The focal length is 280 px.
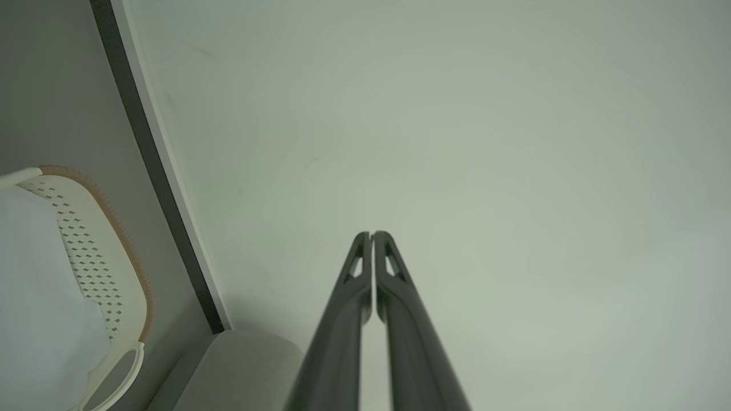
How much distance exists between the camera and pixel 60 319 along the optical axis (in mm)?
379

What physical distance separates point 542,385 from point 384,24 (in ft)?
3.959

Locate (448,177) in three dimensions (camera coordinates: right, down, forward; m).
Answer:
(0.180, -0.088, 0.617)

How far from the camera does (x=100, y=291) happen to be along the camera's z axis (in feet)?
1.403

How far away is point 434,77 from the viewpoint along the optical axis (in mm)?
521

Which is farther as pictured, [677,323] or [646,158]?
[677,323]

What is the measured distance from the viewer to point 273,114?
55.8cm

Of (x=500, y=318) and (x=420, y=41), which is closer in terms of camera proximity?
(x=420, y=41)

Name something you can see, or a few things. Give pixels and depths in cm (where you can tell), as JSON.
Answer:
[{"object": "sheet", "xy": [33, 297]}, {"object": "wall", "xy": [457, 113], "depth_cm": 55.2}, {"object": "basket", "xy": [85, 239], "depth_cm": 38.6}]

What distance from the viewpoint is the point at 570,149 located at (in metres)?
0.579

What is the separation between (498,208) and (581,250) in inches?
10.44

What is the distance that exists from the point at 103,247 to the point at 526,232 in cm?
83.1

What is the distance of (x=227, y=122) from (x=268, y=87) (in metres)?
0.116

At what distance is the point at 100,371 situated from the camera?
14.73 inches

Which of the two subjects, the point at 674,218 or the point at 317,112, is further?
the point at 674,218

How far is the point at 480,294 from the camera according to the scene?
0.779 metres

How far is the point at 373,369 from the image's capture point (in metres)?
0.930

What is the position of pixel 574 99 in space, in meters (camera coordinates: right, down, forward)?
(0.405, -0.231, 0.531)
